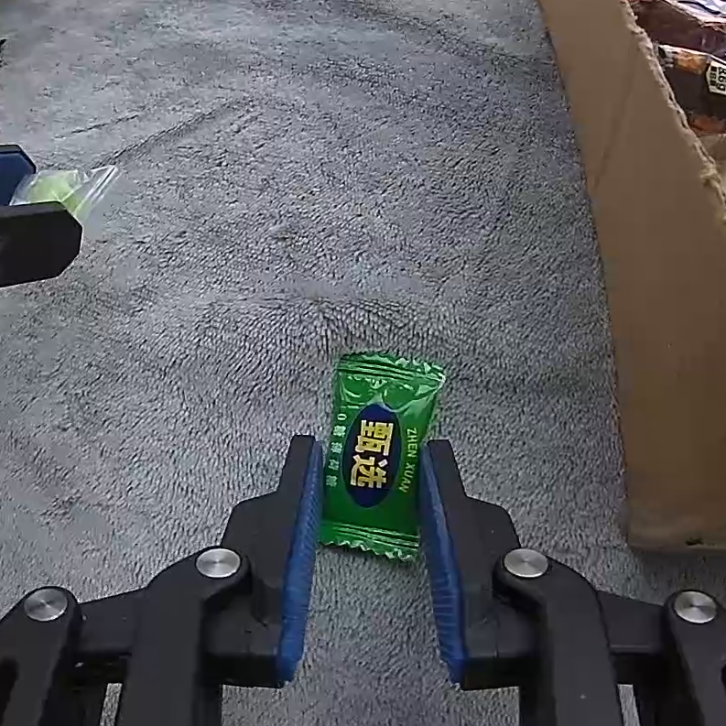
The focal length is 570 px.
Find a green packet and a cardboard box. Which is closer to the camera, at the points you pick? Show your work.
Green packet: pixel (383, 393), depth ≈ 12.5 cm
Cardboard box: pixel (713, 468), depth ≈ 8.3 cm
Comparison: 8.3 < 12.5
Closer to the camera: cardboard box
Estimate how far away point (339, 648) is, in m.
0.107
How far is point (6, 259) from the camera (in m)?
0.104
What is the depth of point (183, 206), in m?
0.159
